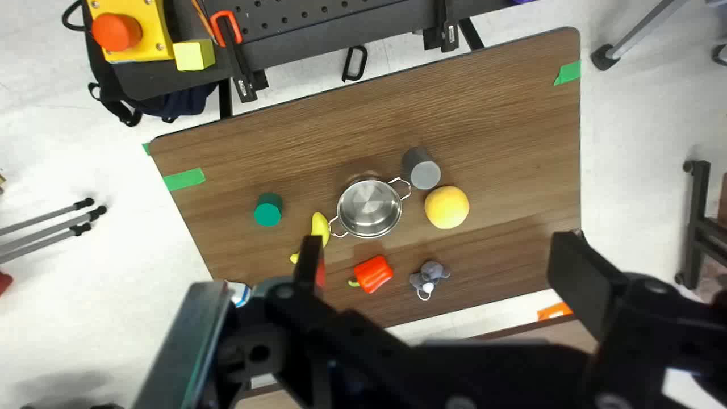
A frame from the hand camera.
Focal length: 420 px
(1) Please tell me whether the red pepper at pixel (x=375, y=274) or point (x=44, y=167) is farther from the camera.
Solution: point (x=44, y=167)
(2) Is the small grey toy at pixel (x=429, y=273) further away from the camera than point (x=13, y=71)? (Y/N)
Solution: N
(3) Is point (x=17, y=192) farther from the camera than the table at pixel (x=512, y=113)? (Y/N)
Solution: Y
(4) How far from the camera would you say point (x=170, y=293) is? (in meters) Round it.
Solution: roughly 1.57 m
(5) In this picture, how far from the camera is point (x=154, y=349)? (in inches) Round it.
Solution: roughly 66 in
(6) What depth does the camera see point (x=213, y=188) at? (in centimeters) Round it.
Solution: roughly 64 cm
